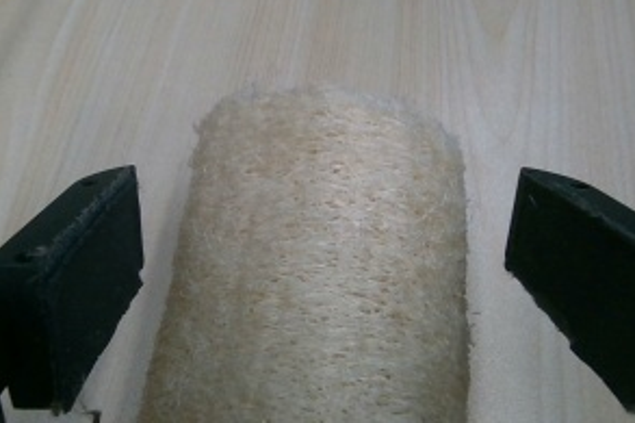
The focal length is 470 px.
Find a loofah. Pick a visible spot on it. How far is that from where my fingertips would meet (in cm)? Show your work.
Where the fingertips would meet: pixel (324, 194), depth ≈ 11.4 cm
Loofah: pixel (313, 330), depth ≈ 7.4 cm
Forward = object depth - fingertip depth = 7.4 - 11.4 = -4.0 cm
Right of the fingertips ≈ -0.5 cm
Down from the fingertips ≈ 1.9 cm
Total distance = √(forward² + right² + down²) = √((-4.0)² + (-0.5)² + 1.9²) = 4.5 cm
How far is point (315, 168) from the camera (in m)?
0.086
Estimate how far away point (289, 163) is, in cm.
8.7
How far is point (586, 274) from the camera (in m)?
0.076
